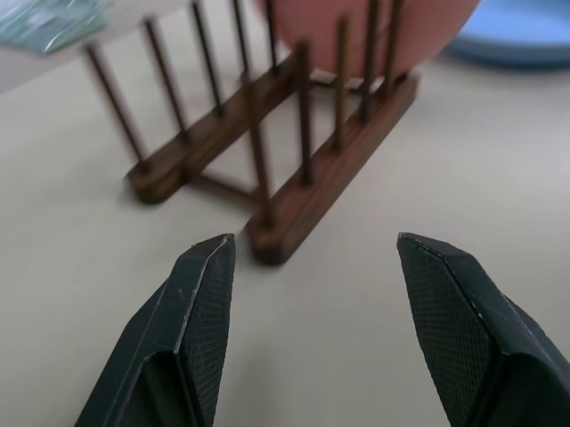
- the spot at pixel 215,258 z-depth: 8 centimetres
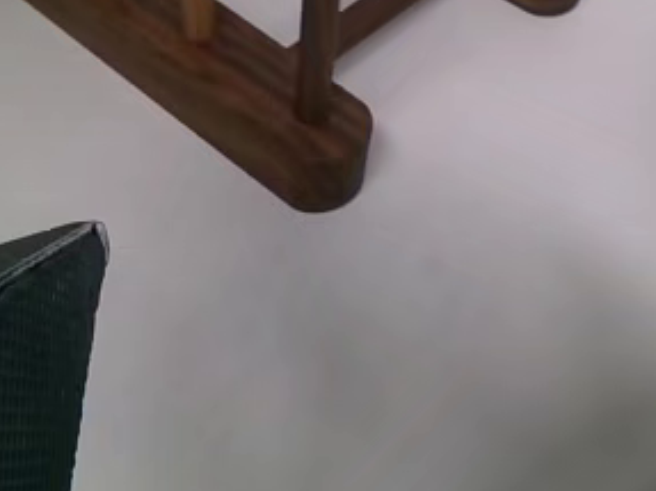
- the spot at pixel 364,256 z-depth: 20 centimetres
